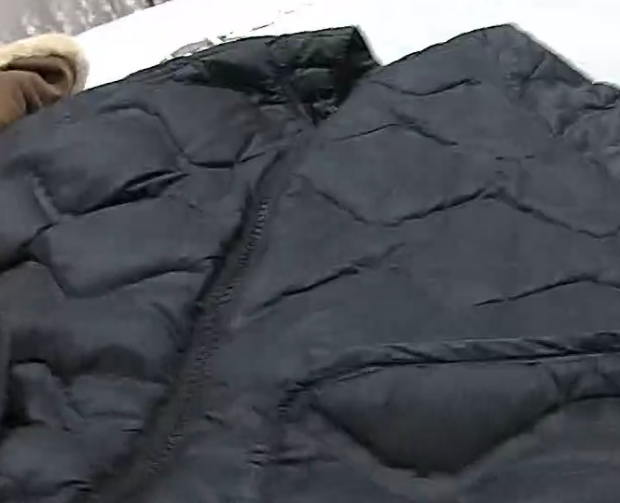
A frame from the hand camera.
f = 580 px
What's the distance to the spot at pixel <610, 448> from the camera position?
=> 104mm.
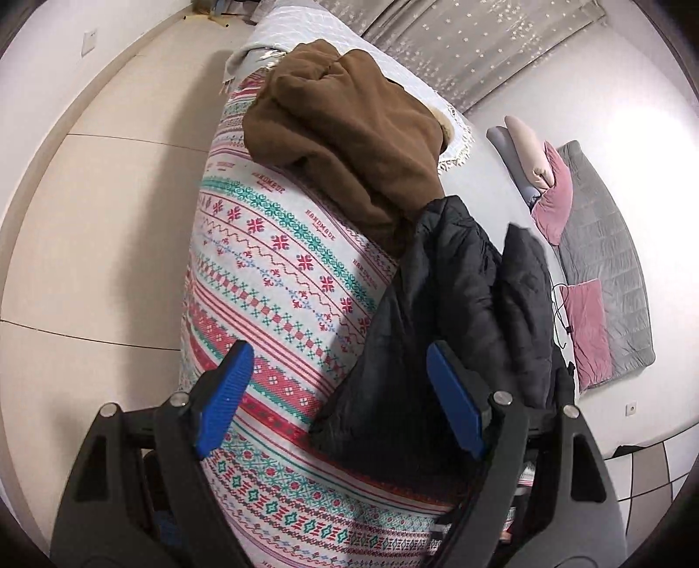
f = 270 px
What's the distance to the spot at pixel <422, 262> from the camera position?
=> 208mm.
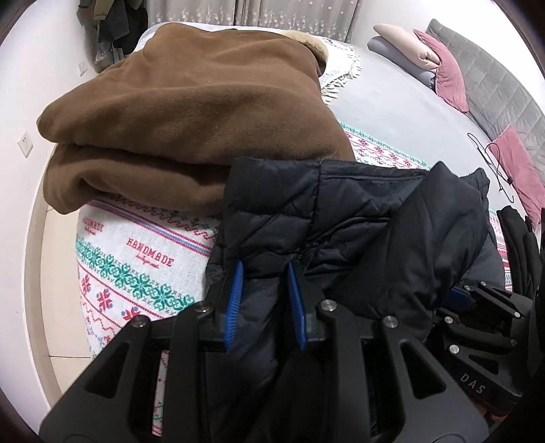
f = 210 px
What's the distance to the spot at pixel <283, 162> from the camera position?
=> 103mm.
